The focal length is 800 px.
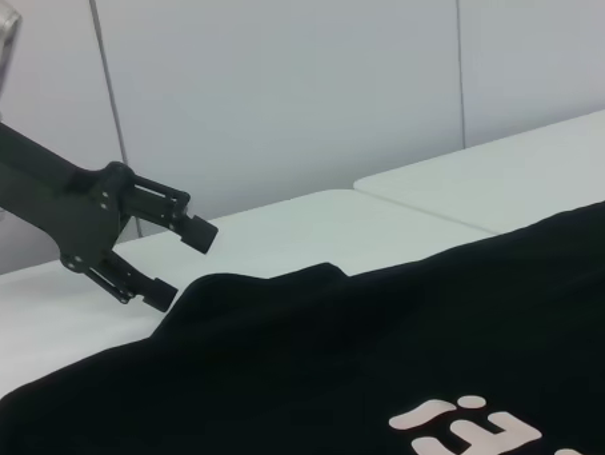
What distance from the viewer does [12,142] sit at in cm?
51.0

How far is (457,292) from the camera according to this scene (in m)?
0.538

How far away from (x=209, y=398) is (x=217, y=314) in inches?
4.04

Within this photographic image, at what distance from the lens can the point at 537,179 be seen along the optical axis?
0.779 meters

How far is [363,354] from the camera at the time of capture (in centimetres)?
46.9

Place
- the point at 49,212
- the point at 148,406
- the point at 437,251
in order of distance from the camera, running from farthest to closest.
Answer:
the point at 437,251 > the point at 49,212 > the point at 148,406

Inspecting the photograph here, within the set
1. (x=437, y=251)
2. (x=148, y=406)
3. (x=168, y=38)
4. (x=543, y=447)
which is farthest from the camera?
(x=168, y=38)

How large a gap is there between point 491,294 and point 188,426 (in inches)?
8.79

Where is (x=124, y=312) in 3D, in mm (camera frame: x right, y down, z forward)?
(-131, 63, 594)

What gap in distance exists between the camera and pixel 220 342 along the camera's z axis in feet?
1.598

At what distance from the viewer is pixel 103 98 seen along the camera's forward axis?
0.793 m

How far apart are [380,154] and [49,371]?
517mm

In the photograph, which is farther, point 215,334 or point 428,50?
point 428,50

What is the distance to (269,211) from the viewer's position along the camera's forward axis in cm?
80.0

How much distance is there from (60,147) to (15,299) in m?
0.193

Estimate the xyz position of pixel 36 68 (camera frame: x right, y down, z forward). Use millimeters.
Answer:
(-248, -148, 761)

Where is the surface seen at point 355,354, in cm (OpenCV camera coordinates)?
(3.1, 7.4, 47.0)

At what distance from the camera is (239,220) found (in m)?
0.782

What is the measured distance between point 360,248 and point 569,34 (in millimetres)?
501

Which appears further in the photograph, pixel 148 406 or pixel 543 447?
pixel 148 406

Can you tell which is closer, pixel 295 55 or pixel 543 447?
pixel 543 447

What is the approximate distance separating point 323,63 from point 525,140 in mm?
253

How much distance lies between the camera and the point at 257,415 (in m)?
0.419
